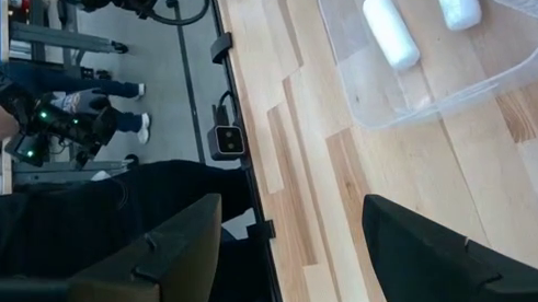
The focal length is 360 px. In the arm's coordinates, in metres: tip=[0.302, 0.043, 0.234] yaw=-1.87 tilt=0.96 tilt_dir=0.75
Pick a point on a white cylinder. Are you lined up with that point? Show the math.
White cylinder: pixel (388, 28)
Where the gripper would land if lowered straight down: (530, 186)
Gap right in the image ≈ -0.096 m
Gap up in the image ≈ 0.142 m
Image right, in the arm's axes = (cos(yaw), sin(yaw)) = (cos(-1.87), sin(-1.87)) = (-0.295, -0.956)
Image up, in the arm's axes = (-sin(yaw), cos(yaw)) = (0.956, -0.295)
Move = gap right * image right + gap up * image up = -0.096 * (-0.295, -0.956) + 0.142 * (0.956, -0.295) = (0.164, 0.050) m
Target = tip + move = (0.302, 0.043) + (0.164, 0.050) = (0.466, 0.093) m
Distance to move = sqrt(0.164^2 + 0.050^2) = 0.171 m
Lined up (within 0.02 m)? 0.171 >= 0.02, so no
